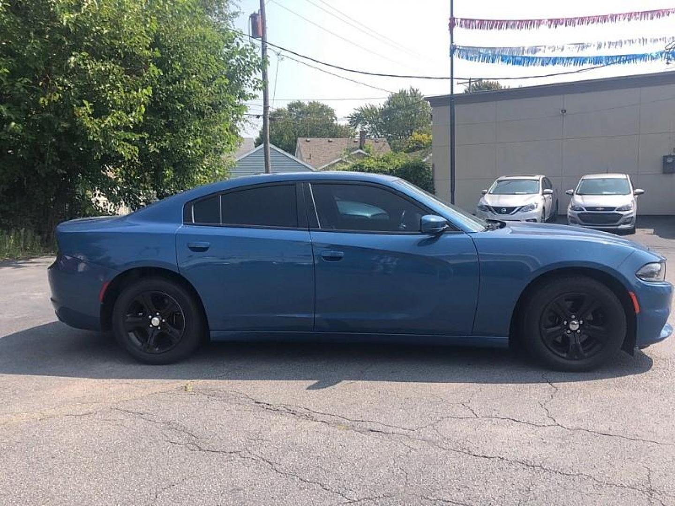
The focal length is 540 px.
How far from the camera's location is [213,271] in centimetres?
438

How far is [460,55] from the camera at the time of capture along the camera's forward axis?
18.0m

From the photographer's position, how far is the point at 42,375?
4.41 metres

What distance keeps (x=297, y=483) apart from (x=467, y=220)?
2.58 m

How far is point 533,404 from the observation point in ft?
12.1

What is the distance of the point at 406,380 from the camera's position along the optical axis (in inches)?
163

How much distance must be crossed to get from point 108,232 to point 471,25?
52.2 feet

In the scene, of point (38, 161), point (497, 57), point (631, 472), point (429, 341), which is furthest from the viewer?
point (497, 57)

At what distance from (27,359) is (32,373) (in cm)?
42

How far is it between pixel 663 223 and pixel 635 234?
11.7 feet

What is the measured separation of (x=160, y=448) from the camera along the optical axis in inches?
125

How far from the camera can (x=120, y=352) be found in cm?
493

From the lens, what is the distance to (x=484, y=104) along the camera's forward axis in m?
22.4

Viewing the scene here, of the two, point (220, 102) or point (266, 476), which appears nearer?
point (266, 476)

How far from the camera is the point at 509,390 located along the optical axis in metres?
3.91

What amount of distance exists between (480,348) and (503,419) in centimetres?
139

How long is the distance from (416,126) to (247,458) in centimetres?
8012

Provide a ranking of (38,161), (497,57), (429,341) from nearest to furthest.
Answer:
1. (429,341)
2. (38,161)
3. (497,57)

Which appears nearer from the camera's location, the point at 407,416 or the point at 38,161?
the point at 407,416

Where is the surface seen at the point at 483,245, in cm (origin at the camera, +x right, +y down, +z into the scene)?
(113, -6, 418)

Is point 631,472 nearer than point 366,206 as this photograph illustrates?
Yes

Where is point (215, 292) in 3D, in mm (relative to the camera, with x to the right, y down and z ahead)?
(-990, 317, 4398)

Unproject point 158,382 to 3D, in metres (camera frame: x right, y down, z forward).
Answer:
(-1.39, 1.00, 4.20)
